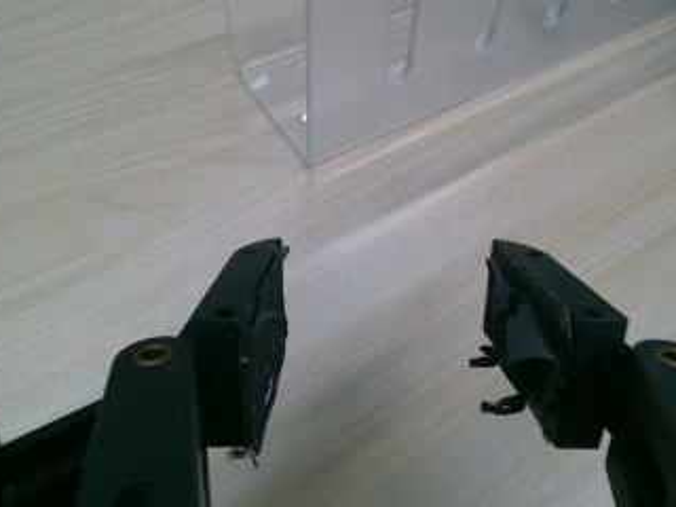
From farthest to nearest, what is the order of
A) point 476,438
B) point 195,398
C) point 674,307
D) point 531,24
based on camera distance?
point 531,24 → point 674,307 → point 476,438 → point 195,398

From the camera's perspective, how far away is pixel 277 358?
0.095 metres

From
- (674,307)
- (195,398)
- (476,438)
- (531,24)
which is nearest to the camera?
(195,398)

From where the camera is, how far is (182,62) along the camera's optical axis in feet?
0.693

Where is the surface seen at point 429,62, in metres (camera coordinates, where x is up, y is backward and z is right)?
(0.071, -0.169, 0.034)

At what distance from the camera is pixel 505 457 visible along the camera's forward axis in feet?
0.432

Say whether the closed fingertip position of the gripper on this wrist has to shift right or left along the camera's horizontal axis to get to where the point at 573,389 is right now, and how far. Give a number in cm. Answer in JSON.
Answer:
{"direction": "right", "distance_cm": 2.6}

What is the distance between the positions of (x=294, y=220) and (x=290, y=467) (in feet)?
0.274

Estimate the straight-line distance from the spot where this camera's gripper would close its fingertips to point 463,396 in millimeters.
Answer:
53

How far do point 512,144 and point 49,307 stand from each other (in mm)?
186

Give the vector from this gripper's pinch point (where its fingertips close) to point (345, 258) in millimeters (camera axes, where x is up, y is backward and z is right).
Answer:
(6, -50, -10)

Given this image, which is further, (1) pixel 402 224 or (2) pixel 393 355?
(1) pixel 402 224

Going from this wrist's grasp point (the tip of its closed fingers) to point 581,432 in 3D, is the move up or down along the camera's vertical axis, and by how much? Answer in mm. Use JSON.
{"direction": "down", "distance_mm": 22}

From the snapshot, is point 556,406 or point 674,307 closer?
point 556,406

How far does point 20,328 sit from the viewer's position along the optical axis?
0.146 m

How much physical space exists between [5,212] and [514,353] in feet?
0.582

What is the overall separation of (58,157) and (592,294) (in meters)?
0.190

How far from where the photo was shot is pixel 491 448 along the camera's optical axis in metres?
0.133

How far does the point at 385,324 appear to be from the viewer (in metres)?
0.151

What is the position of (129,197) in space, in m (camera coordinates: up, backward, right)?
(0.021, -0.173, -0.078)

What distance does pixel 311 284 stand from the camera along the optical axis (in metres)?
0.158

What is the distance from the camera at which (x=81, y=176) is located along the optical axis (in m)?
0.176

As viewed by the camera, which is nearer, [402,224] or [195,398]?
[195,398]

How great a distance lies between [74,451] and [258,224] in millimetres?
111

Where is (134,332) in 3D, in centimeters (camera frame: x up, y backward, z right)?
(-2.5, -14.7, -6.5)

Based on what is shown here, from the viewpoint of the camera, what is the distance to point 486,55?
18.6cm

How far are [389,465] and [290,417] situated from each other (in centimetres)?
3.2
